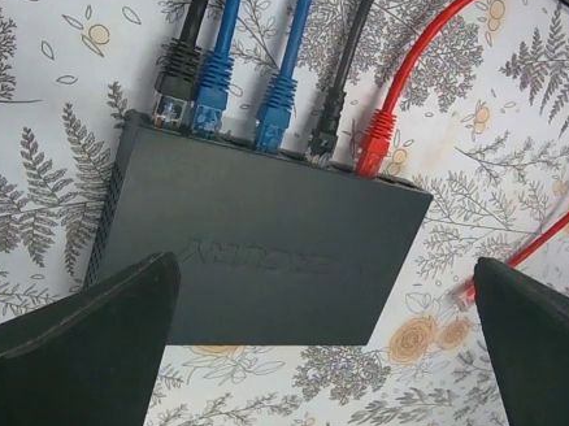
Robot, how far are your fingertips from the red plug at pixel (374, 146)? Around 11.9 centimeters
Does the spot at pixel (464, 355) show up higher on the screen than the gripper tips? No
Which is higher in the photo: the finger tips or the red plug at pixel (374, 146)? The red plug at pixel (374, 146)
